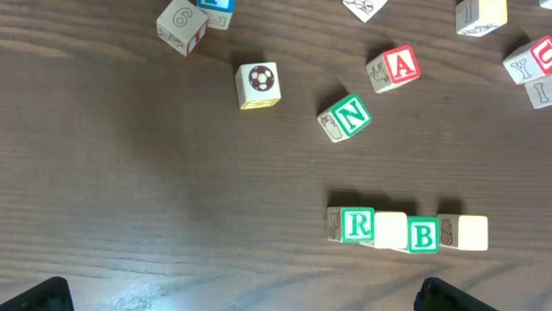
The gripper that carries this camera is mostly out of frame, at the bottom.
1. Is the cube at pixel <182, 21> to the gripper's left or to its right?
Left
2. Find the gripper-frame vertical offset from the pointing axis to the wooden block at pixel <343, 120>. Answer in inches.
0.9 inches down
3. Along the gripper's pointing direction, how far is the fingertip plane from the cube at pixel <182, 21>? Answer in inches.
About 9.5 inches
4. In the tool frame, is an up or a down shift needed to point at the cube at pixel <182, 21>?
Up
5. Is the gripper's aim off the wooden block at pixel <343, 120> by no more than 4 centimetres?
No
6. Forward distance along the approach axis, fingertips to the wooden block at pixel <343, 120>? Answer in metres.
About 0.222 metres
